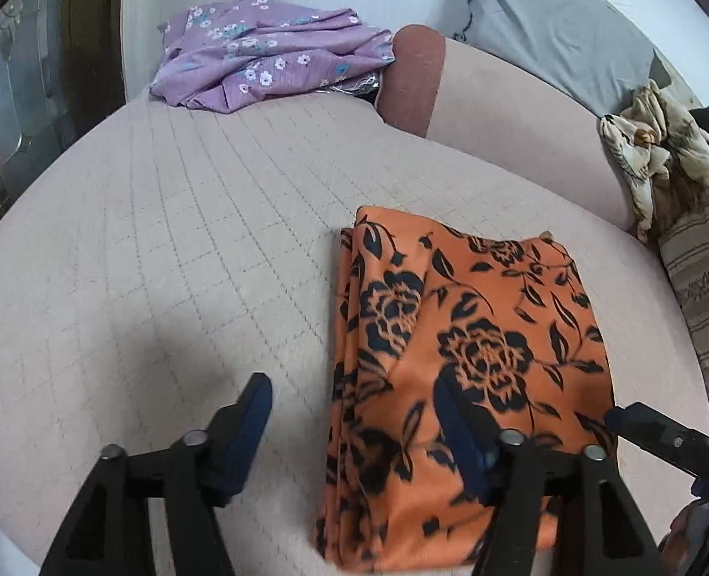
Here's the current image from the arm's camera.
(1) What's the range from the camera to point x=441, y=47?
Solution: 46.4 centimeters.
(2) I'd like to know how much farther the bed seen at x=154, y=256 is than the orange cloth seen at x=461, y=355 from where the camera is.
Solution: 6.2 centimeters.
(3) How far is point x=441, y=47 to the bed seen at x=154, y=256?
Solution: 63.7 centimeters.
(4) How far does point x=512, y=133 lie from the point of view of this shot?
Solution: 51.1 centimeters.
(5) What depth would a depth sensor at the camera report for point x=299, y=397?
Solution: 19.1 centimeters.
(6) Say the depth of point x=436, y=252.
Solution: 21.7 centimeters.
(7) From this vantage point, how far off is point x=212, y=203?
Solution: 28.9 centimeters.
